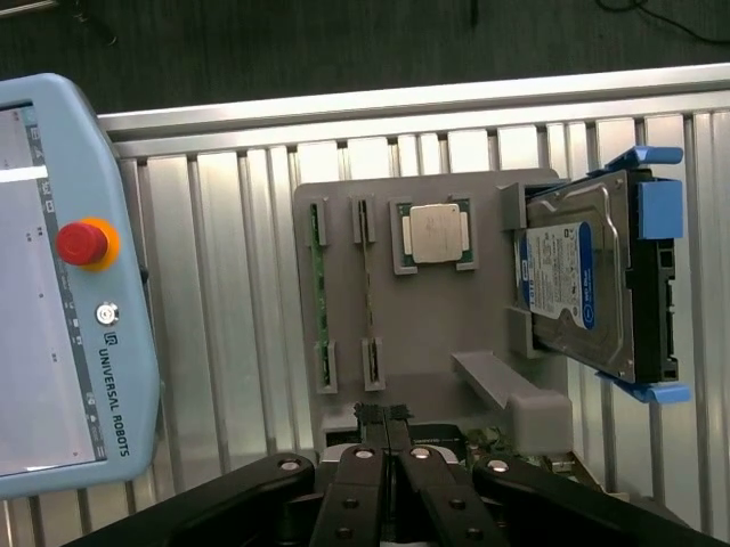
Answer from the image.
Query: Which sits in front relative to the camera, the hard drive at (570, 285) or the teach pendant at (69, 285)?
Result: hard drive
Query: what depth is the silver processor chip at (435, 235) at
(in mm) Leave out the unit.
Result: 339
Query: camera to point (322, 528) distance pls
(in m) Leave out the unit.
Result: 0.07
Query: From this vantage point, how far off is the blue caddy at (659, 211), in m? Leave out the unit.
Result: 0.20
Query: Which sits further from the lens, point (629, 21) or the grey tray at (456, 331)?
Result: point (629, 21)
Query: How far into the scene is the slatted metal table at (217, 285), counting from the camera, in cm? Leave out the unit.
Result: 36
